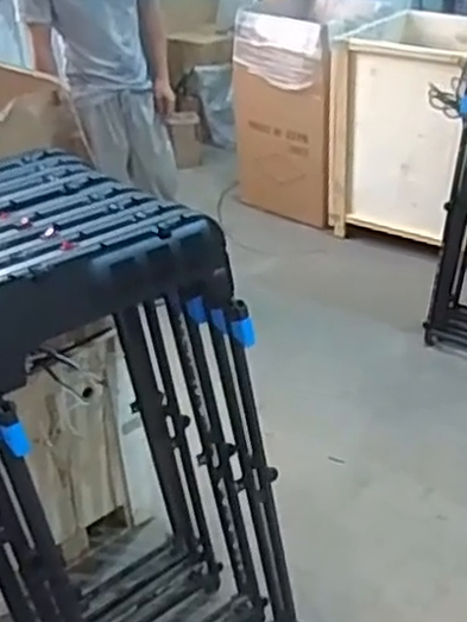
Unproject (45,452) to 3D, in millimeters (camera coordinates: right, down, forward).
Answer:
(-462, 352, 2013)

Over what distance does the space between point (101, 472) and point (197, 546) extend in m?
0.33

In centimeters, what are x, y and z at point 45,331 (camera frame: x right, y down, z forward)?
(-31.1, 3.9, 139.9)

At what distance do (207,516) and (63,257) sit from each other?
0.86 meters

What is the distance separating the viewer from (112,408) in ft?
6.92

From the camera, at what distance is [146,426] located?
6.822 ft

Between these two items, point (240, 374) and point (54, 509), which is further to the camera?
point (54, 509)

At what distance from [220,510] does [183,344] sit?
16.27 inches

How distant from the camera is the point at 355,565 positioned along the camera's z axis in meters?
2.07

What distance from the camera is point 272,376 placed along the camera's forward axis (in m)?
2.68

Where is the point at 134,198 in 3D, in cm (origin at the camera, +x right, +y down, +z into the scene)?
(-17.7, -19.6, 155.9)

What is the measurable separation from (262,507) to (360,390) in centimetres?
101.8

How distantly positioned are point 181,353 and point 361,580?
78.7cm

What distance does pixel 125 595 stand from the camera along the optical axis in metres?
2.04

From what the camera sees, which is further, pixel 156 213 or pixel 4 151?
pixel 4 151

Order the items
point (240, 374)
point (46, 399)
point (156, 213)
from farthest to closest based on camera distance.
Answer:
1. point (46, 399)
2. point (240, 374)
3. point (156, 213)

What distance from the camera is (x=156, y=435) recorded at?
2049 mm

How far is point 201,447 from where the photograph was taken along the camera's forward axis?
1874 millimetres

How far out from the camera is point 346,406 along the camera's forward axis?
2669 millimetres

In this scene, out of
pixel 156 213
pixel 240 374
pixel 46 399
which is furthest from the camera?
pixel 46 399

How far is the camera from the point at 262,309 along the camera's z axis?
9.557 feet

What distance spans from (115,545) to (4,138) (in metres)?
1.10
